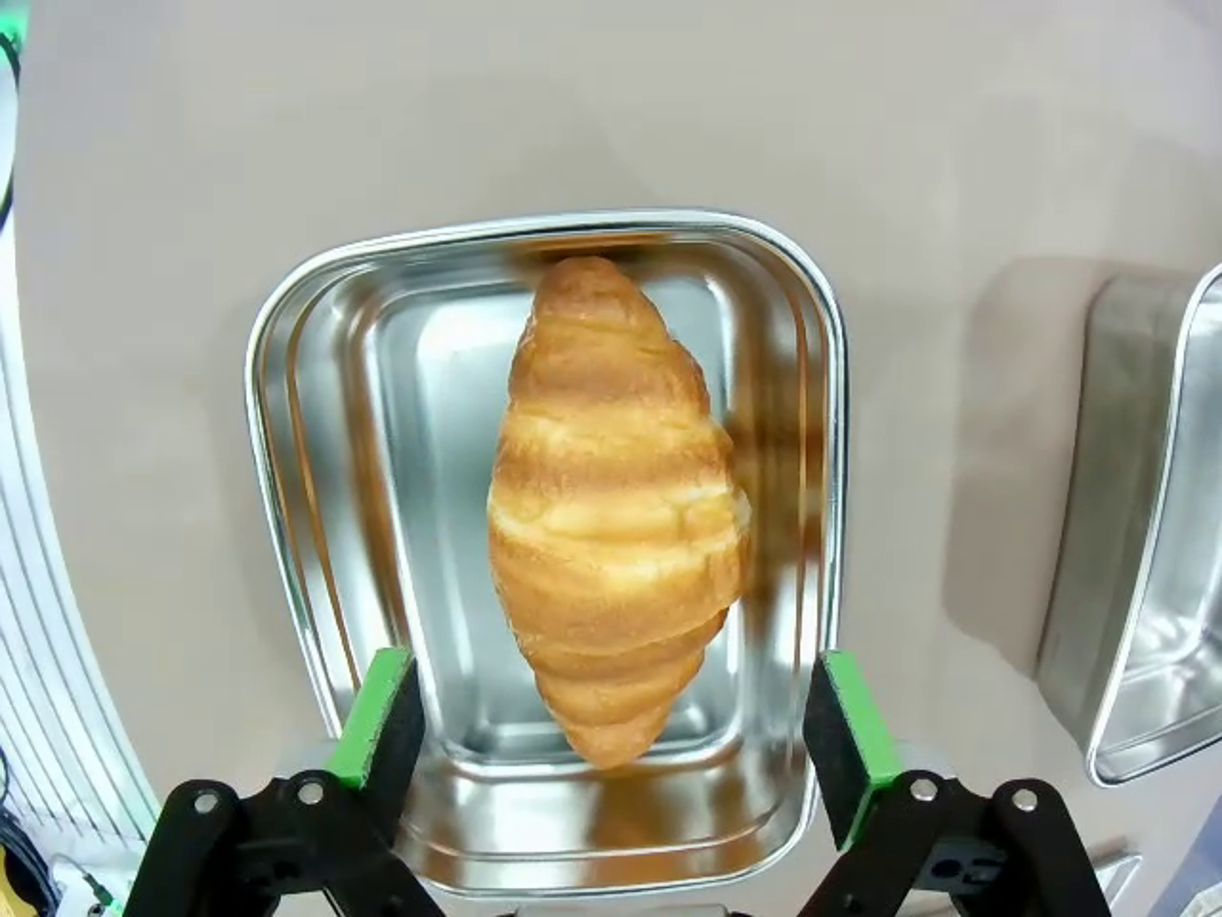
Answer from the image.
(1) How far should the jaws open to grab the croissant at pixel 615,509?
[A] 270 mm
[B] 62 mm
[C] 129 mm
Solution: B
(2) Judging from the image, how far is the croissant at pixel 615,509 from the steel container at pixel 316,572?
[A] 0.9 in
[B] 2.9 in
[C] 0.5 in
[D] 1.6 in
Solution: B
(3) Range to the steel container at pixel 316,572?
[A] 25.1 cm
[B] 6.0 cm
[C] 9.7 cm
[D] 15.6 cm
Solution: D
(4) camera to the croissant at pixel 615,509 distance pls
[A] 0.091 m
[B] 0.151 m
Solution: B
